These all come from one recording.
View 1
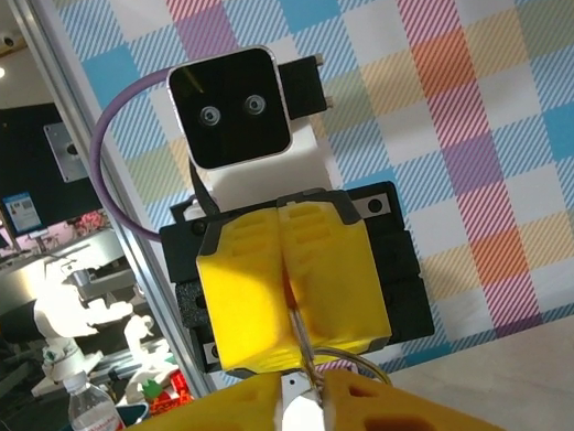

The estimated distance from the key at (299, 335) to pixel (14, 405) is 451 cm.
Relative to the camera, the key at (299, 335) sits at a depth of 10 cm.
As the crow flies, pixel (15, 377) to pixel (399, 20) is 443 cm.
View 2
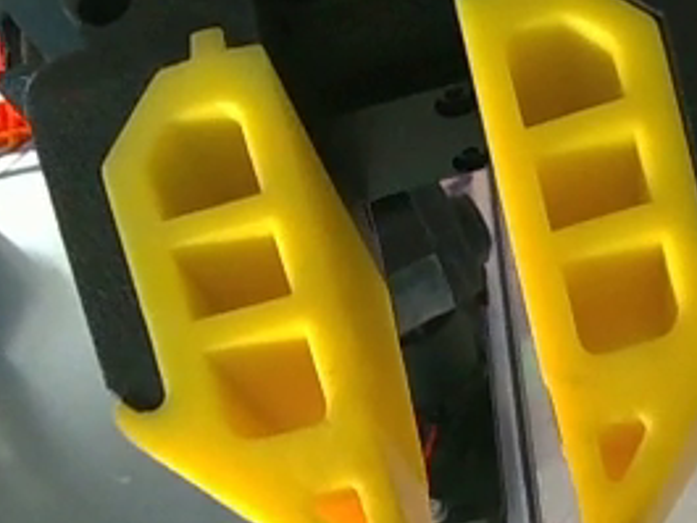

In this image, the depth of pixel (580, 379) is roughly 10 cm.
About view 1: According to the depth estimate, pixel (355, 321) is 11 cm from the camera.
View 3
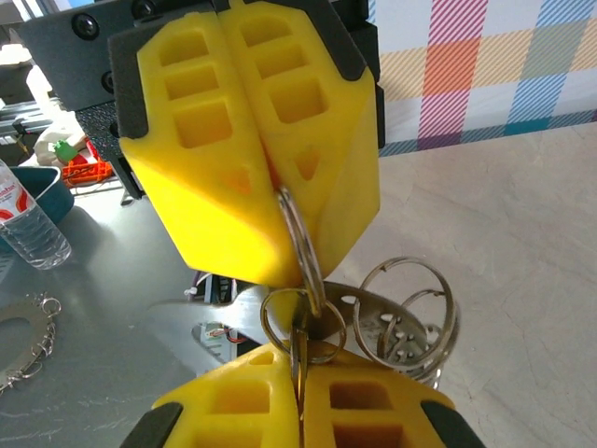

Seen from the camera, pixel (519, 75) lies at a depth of 64 cm.
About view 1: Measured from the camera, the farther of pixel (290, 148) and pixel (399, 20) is pixel (399, 20).
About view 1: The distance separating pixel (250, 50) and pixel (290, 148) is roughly 4 cm.
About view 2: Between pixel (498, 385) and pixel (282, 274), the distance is 46 cm.
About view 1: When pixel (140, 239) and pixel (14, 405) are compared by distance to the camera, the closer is pixel (140, 239).
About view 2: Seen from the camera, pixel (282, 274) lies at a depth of 12 cm.
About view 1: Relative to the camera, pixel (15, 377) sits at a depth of 382 cm.
